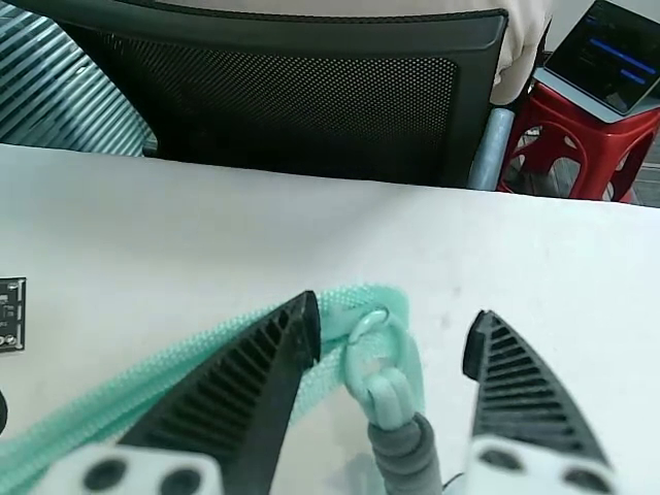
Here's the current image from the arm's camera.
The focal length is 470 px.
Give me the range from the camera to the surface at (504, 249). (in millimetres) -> 302 millimetres.
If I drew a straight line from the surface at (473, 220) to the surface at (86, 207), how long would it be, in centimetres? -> 26.6 centimetres.
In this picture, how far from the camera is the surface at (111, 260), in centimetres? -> 30.8 centimetres.
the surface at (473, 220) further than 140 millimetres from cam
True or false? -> True.
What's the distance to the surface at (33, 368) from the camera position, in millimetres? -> 276 millimetres.
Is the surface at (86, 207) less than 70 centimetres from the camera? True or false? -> True.
